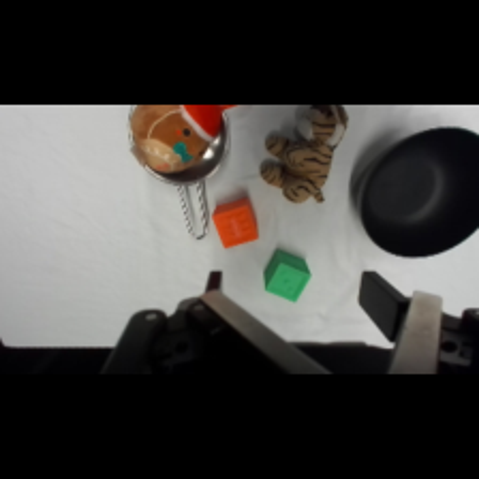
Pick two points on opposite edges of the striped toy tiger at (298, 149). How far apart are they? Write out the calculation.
True size ≈ 9.8 cm
Opposite edges: (265, 139), (333, 160)
Apparent size = √((333 - 265)² + (160 - 139)²) = 71 px
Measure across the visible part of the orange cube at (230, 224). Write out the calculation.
True size ≈ 5.7 cm
Opposite edges: (217, 228), (255, 218)
Apparent size = √((255 - 217)² + (228 - 218)²) = 39 px
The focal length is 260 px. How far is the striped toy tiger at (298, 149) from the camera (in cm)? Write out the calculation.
Depth = focal length · true size / apparent size = 260 · 9.8 / 71 = 35.9 cm
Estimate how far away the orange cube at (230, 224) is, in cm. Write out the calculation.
Depth = focal length · true size / apparent size = 260 · 5.7 / 39 = 38.0 cm
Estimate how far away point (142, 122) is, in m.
0.310
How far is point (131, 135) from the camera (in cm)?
33.1
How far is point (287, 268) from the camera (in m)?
0.403
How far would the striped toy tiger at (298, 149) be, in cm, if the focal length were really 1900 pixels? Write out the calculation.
Depth = focal length · true size / apparent size = 1900 · 9.8 / 71 = 262.3 cm
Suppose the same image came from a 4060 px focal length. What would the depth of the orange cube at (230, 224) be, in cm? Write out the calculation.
Depth = focal length · true size / apparent size = 4060 · 5.7 / 39 = 593.4 cm
